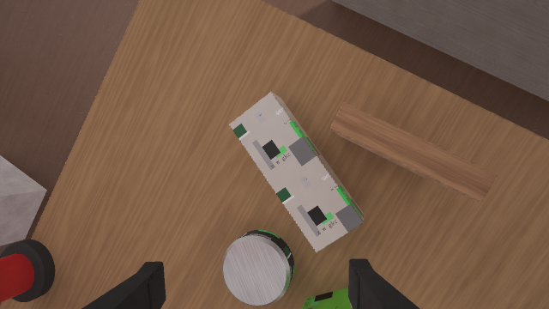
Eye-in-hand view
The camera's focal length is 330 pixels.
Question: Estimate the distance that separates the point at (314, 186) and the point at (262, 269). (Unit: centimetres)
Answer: 12 centimetres

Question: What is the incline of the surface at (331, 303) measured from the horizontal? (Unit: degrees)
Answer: 90°

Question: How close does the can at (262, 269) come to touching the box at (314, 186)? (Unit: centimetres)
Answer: 4 centimetres

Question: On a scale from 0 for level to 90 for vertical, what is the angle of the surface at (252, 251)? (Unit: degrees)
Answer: 0°

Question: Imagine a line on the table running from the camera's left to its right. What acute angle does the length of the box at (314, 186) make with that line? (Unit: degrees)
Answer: 54°

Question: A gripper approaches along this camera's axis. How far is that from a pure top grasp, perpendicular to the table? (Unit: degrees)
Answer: 14°

